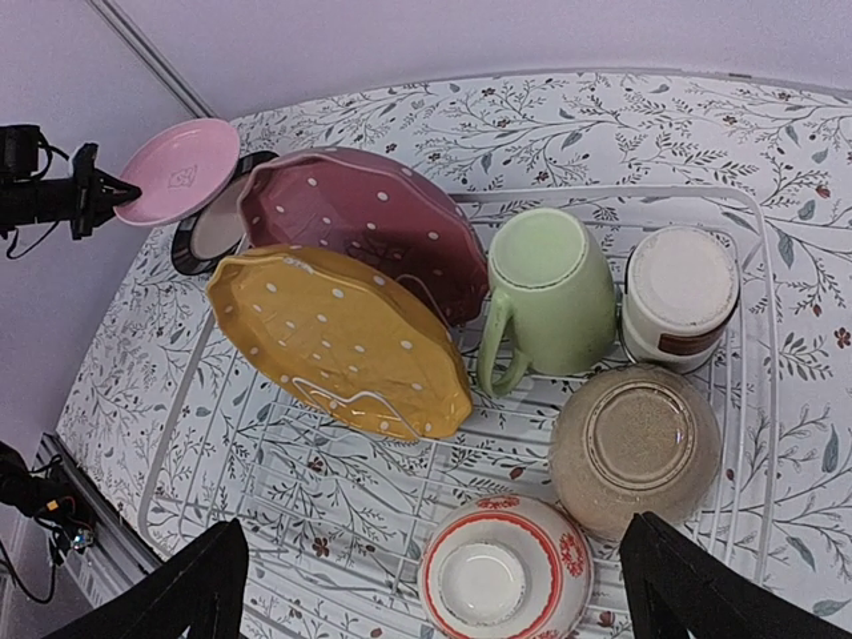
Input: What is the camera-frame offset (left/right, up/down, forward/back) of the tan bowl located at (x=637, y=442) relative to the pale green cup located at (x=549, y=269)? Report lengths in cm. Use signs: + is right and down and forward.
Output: [4.5, 9.0, -2.0]
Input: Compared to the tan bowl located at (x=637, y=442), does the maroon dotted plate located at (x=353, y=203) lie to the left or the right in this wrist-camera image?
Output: left
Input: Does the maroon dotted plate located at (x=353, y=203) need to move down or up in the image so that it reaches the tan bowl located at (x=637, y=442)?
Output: down
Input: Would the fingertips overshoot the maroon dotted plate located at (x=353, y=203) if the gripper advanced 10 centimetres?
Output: No
